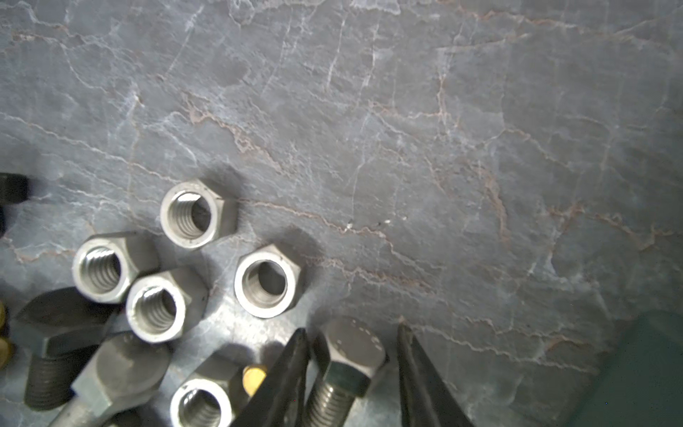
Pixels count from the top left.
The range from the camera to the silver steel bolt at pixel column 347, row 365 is 8.0 centimeters.
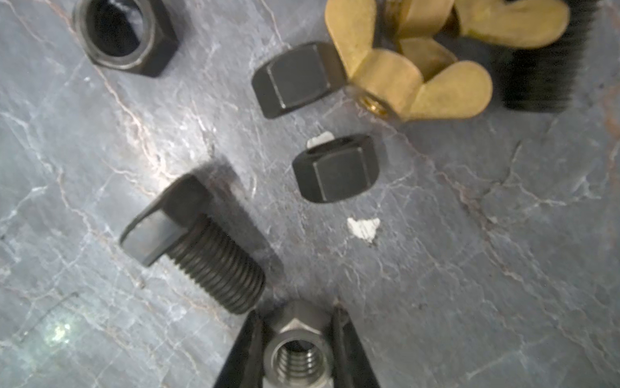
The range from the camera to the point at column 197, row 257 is 7.2 centimeters.
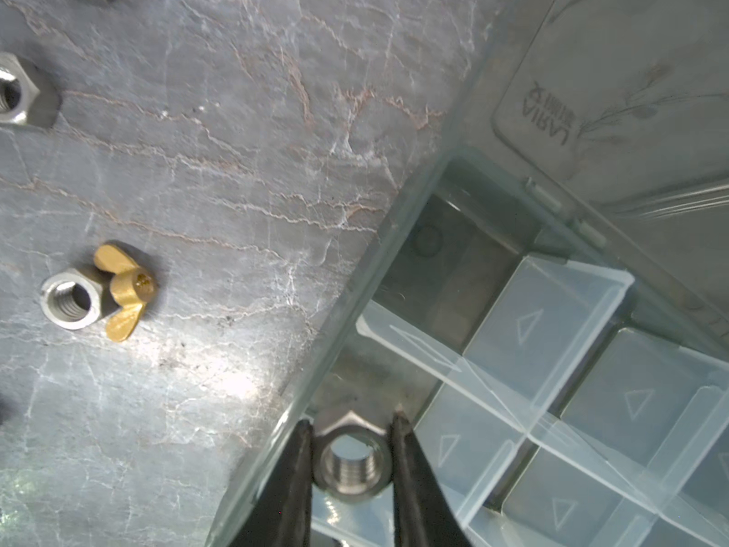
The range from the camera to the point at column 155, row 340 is 14.4 centimeters.
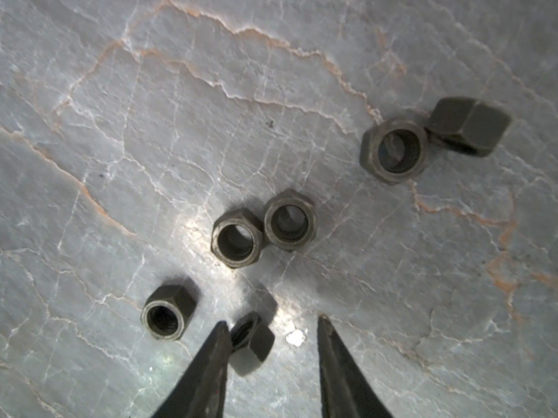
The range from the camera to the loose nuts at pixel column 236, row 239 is 10.6 centimeters.
